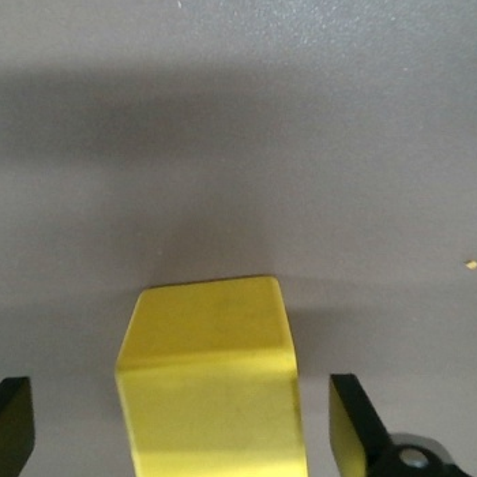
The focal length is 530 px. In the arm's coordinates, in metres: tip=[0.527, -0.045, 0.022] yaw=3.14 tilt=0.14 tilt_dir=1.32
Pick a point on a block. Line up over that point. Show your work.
Block: pixel (213, 405)
Spot straight below the gripper: (181, 387)
Error right in the picture ≈ 0.011 m
Error up in the picture ≈ 0.008 m, after correcting for the viewing angle (in raw pixels, the point is below the landing spot)
Picture right, in the arm's axes = (cos(yaw), sin(yaw)) = (cos(3.14), sin(3.14)) = (-1.000, 0.002)
Picture up, in the arm's axes = (-sin(yaw), cos(yaw)) = (-0.002, -1.000)
Move = error right × picture right + error up × picture up = 0.011 × (-1.000, 0.002) + 0.008 × (-0.002, -1.000) = (-0.011, -0.008) m
Goal = tip + move = (0.527, -0.045) + (-0.011, -0.008) = (0.516, -0.053) m
Distance to move = √((-0.011)² + (-0.008)²) = 0.014 m
Already lined up (within 0.02 m)? 0.014 < 0.02, so yes
